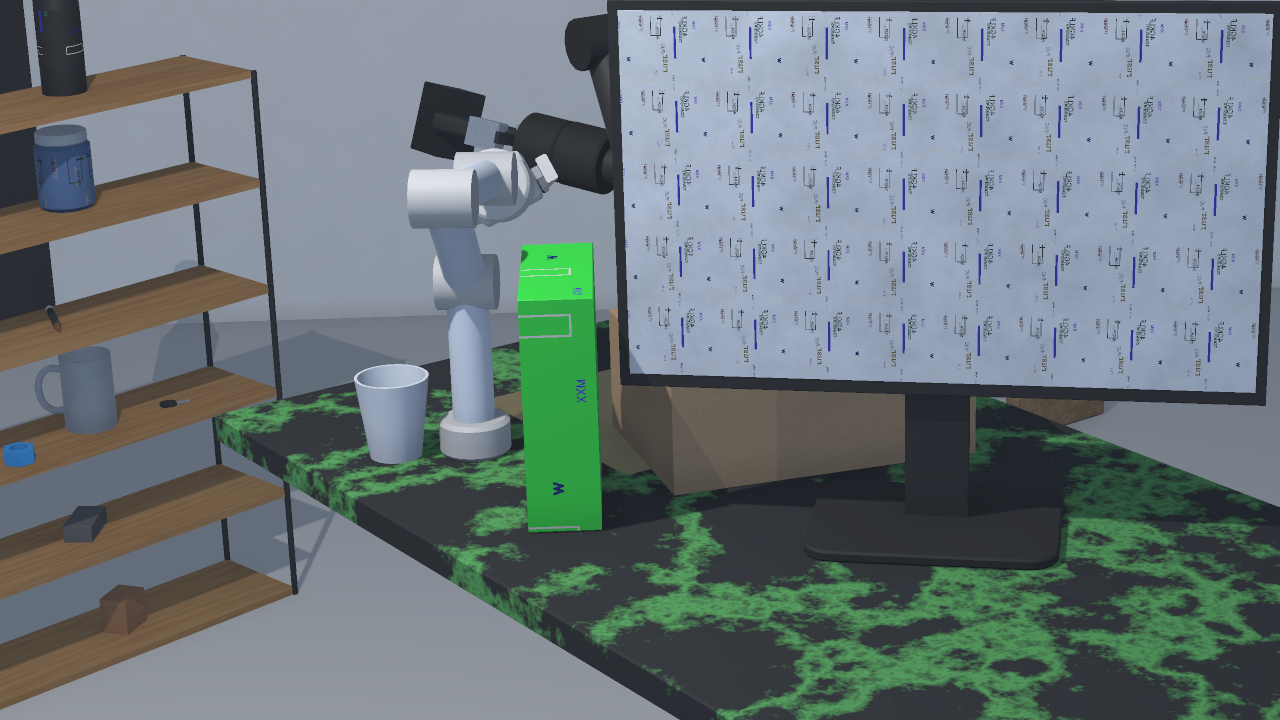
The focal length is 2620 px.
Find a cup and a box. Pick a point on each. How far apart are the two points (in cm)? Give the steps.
Cup: at (393, 411), depth ≈ 248.5 cm
Box: at (445, 105), depth ≈ 306.9 cm
Offset across the image ≈ 34.7 cm
Depth offset = 306.9 - 248.5 = 58.4 cm
Distance = √(offset across the image² + depth offset²) = √(34.7² + 58.4²) = 67.9 cm
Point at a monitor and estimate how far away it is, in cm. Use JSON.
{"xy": [946, 224], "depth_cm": 222.0}
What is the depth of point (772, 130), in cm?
222.2
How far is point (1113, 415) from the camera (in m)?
4.460
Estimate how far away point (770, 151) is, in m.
2.228
